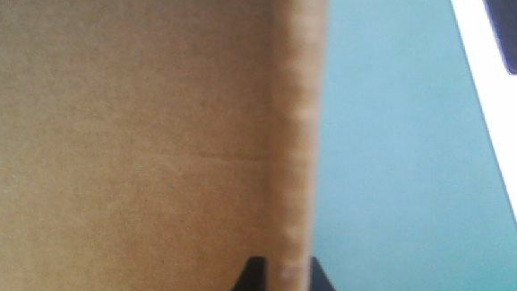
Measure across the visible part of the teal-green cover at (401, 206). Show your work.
Actual span ≈ 14.5 cm
Endpoints: (316, 233), (500, 176)
Span in the image = √((500 − 316)² + (233 − 176)²) = 193 px
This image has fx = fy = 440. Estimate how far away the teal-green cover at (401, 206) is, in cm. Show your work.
Distance from the camera = focal length × actual span / span in the image = 440 × 14.5 / 193 = 33.1 cm
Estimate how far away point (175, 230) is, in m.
0.173
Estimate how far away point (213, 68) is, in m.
0.153
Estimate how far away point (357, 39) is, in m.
0.345
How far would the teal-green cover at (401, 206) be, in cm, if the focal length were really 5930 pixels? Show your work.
Distance from the camera = focal length × actual span / span in the image = 5930 × 14.5 / 193 = 445.5 cm
